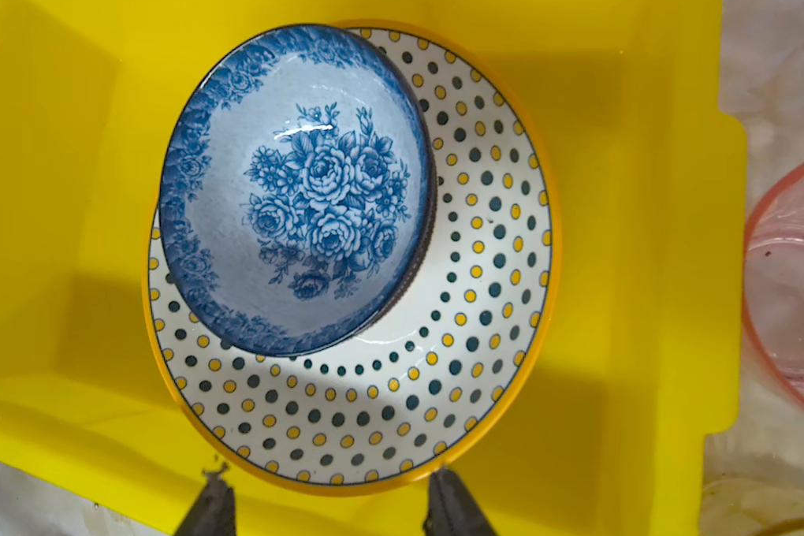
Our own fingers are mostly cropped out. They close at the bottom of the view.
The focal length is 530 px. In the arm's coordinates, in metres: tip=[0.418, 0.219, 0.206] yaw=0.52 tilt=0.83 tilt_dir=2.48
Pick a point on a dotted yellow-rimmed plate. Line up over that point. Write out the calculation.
Dotted yellow-rimmed plate: at (411, 404)
Going straight down, the gripper lands at: (449, 423)
Error right in the image ~ -0.019 m
Error up in the image ~ 0.005 m
Image right, in the arm's axes = (cos(yaw), sin(yaw)) = (cos(0.52), sin(0.52)) = (0.868, 0.497)
Image up, in the arm's axes = (-sin(yaw), cos(yaw)) = (-0.497, 0.868)
Move = error right * image right + error up * image up = -0.019 * (0.868, 0.497) + 0.005 * (-0.497, 0.868) = (-0.019, -0.005) m
Target = tip + move = (0.418, 0.219) + (-0.019, -0.005) = (0.399, 0.214) m
Length of the move = sqrt((-0.019)**2 + (-0.005)**2) = 0.01965 m
Lined up to begin with (within 0.02 m)? 0.01965 < 0.02, so yes
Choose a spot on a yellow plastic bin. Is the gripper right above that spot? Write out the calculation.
Yellow plastic bin: at (51, 207)
Going straight down, the gripper lands at: (449, 423)
Error right in the image ~ -0.257 m
Error up in the image ~ 0.116 m
Image right, in the arm's axes = (cos(yaw), sin(yaw)) = (cos(0.52), sin(0.52)) = (0.868, 0.497)
Image up, in the arm's axes = (-sin(yaw), cos(yaw)) = (-0.497, 0.868)
Move = error right * image right + error up * image up = -0.257 * (0.868, 0.497) + 0.116 * (-0.497, 0.868) = (-0.281, -0.027) m
Target = tip + move = (0.418, 0.219) + (-0.281, -0.027) = (0.137, 0.192) m
Length of the move = sqrt((-0.281)**2 + (-0.027)**2) = 0.282 m
Lined up (within 0.02 m)? 0.282 >= 0.02, so no
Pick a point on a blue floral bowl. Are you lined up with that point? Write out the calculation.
Blue floral bowl: at (297, 191)
Going straight down, the gripper lands at: (449, 423)
Error right in the image ~ -0.062 m
Error up in the image ~ 0.094 m
Image right, in the arm's axes = (cos(yaw), sin(yaw)) = (cos(0.52), sin(0.52)) = (0.868, 0.497)
Image up, in the arm's axes = (-sin(yaw), cos(yaw)) = (-0.497, 0.868)
Move = error right * image right + error up * image up = -0.062 * (0.868, 0.497) + 0.094 * (-0.497, 0.868) = (-0.101, 0.051) m
Target = tip + move = (0.418, 0.219) + (-0.101, 0.051) = (0.317, 0.270) m
Length of the move = sqrt((-0.101)**2 + 0.051**2) = 0.113 m
Lined up (within 0.02 m)? 0.113 >= 0.02, so no
